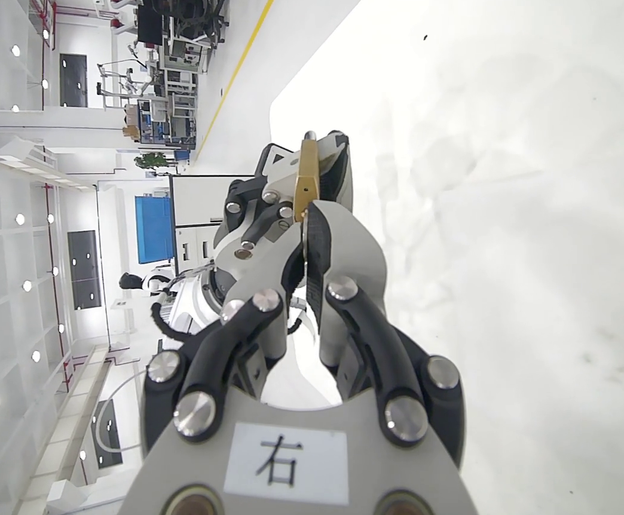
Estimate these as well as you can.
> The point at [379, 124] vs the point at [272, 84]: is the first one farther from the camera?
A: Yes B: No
B
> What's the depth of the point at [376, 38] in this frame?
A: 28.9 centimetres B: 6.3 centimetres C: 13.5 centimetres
A
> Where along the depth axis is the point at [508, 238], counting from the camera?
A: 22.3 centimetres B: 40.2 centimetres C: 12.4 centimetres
A
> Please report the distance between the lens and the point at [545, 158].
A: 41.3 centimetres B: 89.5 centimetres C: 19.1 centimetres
C
